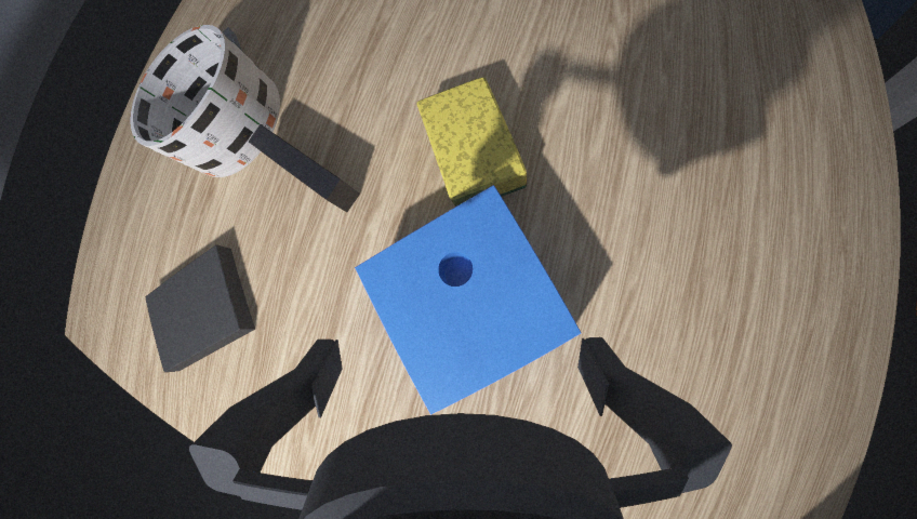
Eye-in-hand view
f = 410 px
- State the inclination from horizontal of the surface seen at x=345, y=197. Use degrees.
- about 90 degrees
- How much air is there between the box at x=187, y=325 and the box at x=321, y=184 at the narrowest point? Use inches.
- about 3.8 in
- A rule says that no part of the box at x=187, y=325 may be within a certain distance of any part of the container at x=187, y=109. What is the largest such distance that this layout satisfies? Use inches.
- about 3.1 in
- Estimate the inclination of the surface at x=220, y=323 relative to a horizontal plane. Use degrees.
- about 0 degrees
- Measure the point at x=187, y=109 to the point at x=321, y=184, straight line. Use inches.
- about 9.3 in
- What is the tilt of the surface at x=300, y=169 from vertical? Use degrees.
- about 90 degrees
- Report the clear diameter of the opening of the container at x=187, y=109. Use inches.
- about 4.7 in
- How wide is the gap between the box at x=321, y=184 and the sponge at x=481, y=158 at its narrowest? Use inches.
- about 2.9 in
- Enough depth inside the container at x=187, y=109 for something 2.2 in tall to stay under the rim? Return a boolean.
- true
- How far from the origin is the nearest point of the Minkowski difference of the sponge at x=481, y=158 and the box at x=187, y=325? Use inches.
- about 8.4 in
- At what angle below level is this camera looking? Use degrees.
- about 77 degrees
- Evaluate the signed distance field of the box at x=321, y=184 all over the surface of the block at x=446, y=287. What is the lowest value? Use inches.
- about 2.6 in
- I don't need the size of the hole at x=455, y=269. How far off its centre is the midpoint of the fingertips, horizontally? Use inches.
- about 2.0 in
